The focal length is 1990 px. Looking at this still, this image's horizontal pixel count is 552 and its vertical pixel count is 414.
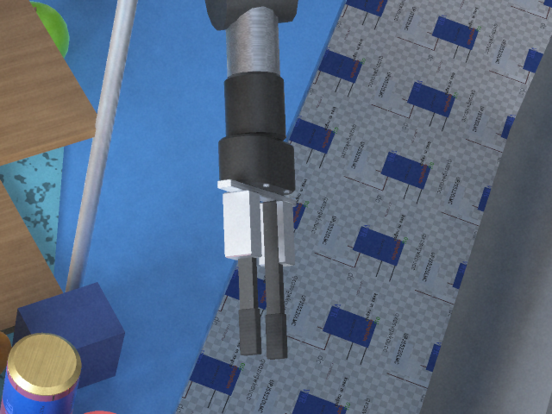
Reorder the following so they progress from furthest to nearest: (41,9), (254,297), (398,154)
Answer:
(398,154), (41,9), (254,297)

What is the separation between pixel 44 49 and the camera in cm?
146.2

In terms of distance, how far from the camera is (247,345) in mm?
1513

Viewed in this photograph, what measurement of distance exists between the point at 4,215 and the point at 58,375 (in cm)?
26.5

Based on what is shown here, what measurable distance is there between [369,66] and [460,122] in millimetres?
164

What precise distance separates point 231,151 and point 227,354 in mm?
1185

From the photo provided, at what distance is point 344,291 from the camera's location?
278.9 cm

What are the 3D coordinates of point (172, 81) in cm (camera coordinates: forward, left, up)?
(179.1, 9.3, 11.3)

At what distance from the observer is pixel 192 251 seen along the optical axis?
1.68 metres

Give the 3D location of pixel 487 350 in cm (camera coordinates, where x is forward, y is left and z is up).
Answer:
(199.6, -21.2, -14.4)

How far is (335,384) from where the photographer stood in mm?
2694

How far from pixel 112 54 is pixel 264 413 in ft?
4.41

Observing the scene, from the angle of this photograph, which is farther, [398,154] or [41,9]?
[398,154]

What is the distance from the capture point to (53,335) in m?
1.45

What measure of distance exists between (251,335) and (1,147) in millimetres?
250

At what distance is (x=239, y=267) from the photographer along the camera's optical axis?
1527mm

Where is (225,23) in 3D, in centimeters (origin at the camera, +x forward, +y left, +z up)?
(156.4, 4.0, 14.4)

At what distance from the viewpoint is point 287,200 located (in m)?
1.59

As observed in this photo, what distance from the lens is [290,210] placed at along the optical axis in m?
1.58

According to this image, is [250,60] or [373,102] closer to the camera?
[250,60]

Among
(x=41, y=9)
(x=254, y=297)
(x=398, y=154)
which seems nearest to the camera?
(x=254, y=297)

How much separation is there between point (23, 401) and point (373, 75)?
1683mm
